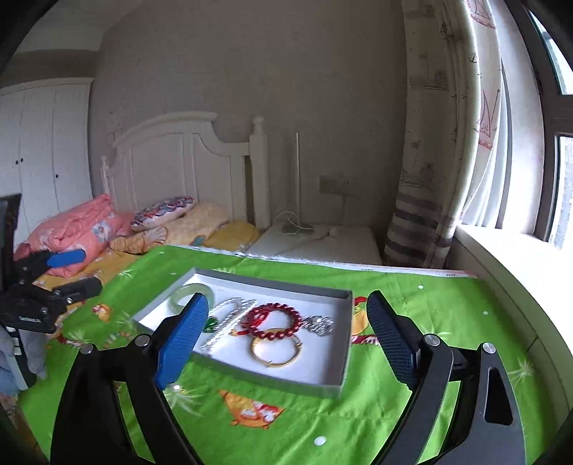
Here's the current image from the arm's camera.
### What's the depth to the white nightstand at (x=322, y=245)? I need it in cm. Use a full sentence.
Measured from the camera, the white nightstand at (x=322, y=245) is 89 cm away.

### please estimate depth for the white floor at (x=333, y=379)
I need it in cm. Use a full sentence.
The camera is separated from the white floor at (x=333, y=379) by 20 cm.

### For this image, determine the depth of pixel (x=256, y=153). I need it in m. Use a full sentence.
Pixel (x=256, y=153) appears at a camera distance of 1.02 m.

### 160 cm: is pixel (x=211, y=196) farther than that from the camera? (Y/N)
N

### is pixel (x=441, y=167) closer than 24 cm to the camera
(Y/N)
N

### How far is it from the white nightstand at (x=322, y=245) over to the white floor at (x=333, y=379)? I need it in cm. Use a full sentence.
The 3D distance between the white nightstand at (x=322, y=245) and the white floor at (x=333, y=379) comes to 70 cm.

